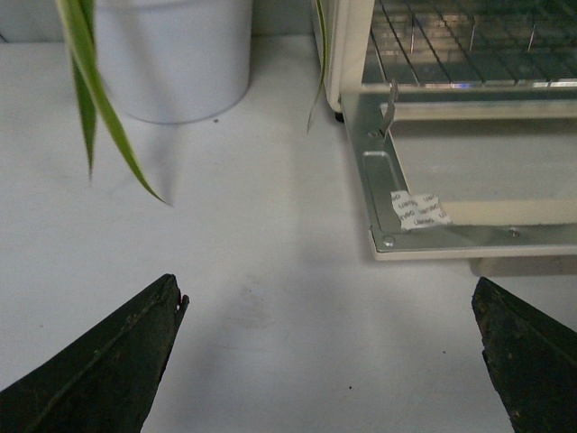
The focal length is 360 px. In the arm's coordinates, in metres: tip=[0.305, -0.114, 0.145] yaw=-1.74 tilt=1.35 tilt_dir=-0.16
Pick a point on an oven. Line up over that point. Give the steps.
Oven: pixel (453, 92)
Spot straight below the gripper: (312, 422)
Gap right in the image ≈ 0.119 m
Gap up in the image ≈ 0.213 m
Image right, in the arm's axes = (cos(yaw), sin(yaw)) = (cos(-1.74), sin(-1.74)) = (-0.168, -0.986)
Image up, in the arm's axes = (-sin(yaw), cos(yaw)) = (0.986, -0.168)
Move = gap right · image right + gap up · image up = 0.119 · (-0.168, -0.986) + 0.213 · (0.986, -0.168) = (0.190, -0.153) m
Goal = tip + move = (0.305, -0.114) + (0.190, -0.153) = (0.495, -0.267) m
Length of the move = √(0.190² + (-0.153)²) = 0.244 m
Lined up to begin with (within 0.02 m)? 0.244 ≥ 0.02, so no
